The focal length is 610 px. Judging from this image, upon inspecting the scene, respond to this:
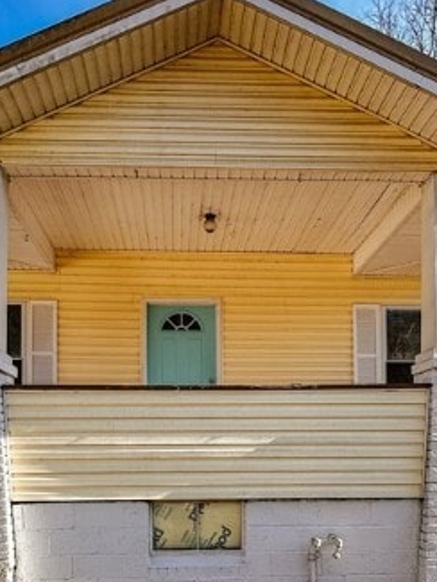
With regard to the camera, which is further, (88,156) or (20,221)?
(20,221)

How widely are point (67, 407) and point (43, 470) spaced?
1.75 feet

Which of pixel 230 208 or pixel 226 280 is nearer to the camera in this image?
pixel 230 208

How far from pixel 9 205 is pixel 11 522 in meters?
2.83

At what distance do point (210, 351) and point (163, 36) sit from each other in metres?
3.68

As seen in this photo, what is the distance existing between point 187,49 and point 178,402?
2.93 meters

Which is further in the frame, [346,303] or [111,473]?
[346,303]

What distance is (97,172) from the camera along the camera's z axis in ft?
17.8

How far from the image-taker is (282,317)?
8021 mm

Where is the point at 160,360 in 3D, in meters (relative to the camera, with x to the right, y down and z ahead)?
(-0.76, 0.94, 7.86)

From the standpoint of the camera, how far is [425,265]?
5454 mm

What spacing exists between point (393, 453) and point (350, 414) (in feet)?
1.60

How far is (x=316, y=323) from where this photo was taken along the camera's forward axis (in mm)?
8072

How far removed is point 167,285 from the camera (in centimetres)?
801

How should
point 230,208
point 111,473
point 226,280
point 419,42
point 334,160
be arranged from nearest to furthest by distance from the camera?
1. point 111,473
2. point 334,160
3. point 230,208
4. point 226,280
5. point 419,42

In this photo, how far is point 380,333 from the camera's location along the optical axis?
26.7 ft

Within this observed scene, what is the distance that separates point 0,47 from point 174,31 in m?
1.37

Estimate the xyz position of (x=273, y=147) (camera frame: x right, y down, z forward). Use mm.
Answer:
(443, -1098, 5493)

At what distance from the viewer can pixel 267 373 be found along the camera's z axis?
7818mm

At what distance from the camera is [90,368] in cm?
773

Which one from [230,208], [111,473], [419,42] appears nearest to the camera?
[111,473]

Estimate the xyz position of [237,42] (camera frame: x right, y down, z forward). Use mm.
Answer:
(146, -1956, 5750)

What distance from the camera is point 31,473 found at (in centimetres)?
460
